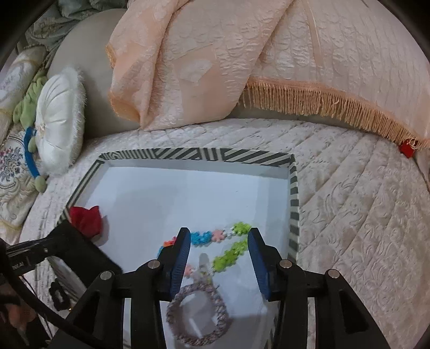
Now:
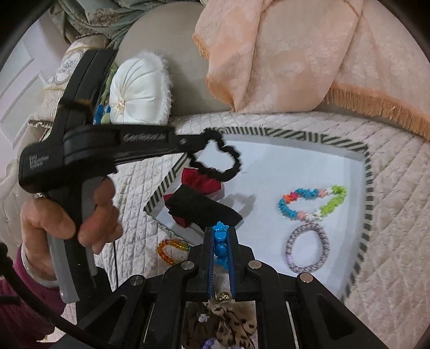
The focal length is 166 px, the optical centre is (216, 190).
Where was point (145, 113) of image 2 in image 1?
[58, 138]
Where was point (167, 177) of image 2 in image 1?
[62, 216]
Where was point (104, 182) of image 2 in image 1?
moved
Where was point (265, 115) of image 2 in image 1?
[171, 130]
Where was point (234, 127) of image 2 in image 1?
[124, 151]
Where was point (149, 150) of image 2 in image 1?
moved
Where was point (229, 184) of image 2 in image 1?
[112, 225]
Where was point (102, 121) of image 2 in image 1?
[29, 146]
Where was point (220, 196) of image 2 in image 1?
[104, 239]
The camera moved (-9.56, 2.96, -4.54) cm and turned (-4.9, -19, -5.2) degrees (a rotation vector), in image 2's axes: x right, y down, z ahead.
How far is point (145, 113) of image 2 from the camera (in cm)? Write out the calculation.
Match in image 1: (58, 138)
Lens distortion: too large to triangulate
Estimated depth ~ 45.5 cm
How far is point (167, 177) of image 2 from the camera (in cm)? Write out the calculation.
Match in image 1: (62, 216)
Lens distortion: too large to triangulate
Estimated depth ~ 31.0 cm
